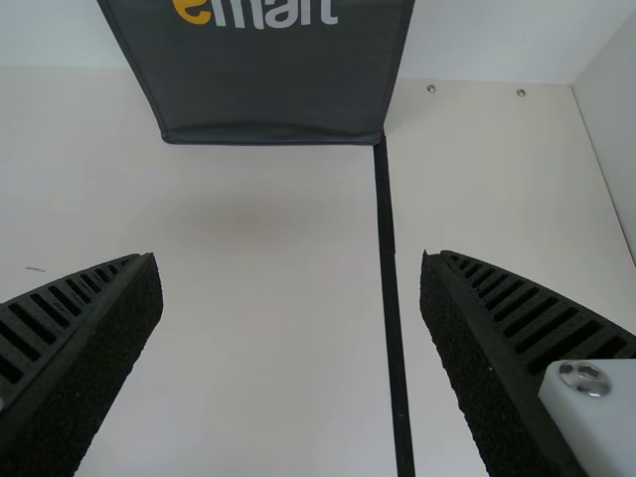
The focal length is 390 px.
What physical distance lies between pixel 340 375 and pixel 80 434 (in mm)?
359

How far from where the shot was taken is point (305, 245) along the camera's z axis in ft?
1.55

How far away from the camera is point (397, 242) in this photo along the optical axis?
47.8 centimetres

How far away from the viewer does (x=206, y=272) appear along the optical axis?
45.1 cm

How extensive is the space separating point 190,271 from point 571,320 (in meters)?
0.42

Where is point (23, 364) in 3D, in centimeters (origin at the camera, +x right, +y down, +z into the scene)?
(-5.3, 2.3, 7.0)

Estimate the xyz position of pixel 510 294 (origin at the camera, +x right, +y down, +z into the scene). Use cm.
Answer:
(4.4, 1.3, 9.0)

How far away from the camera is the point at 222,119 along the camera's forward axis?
48.6 centimetres

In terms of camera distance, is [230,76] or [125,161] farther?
[125,161]

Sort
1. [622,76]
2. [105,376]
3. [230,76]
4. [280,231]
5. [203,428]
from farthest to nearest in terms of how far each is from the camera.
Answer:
[622,76]
[280,231]
[230,76]
[203,428]
[105,376]

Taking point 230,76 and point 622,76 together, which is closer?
point 230,76

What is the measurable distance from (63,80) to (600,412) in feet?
2.31

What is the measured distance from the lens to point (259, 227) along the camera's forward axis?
0.48 meters

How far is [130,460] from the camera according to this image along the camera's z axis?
1.209 ft

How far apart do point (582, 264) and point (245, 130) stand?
0.46 metres

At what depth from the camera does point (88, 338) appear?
0.254ft

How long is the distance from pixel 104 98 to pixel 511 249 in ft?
1.94

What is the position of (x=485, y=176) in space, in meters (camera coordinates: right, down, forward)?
(0.226, -0.083, 0.526)

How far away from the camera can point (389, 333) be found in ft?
1.42

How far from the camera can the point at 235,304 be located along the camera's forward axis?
437 mm

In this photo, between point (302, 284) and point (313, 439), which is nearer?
point (313, 439)

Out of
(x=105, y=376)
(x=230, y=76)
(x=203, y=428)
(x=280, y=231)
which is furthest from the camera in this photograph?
(x=280, y=231)
